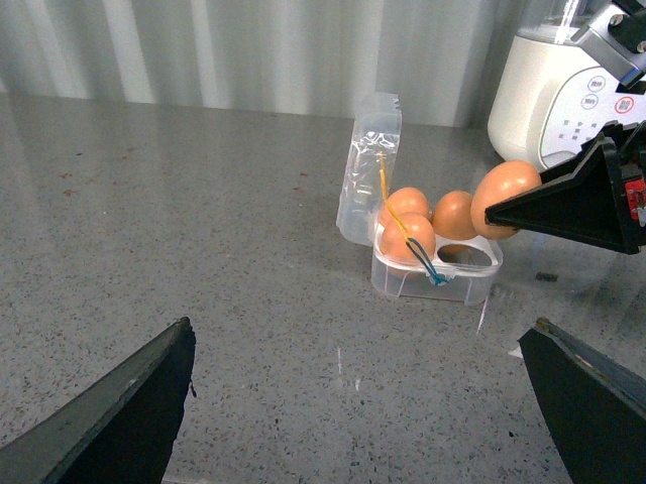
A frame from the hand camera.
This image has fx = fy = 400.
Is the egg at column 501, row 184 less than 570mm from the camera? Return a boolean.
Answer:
True
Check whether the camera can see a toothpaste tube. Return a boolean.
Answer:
False
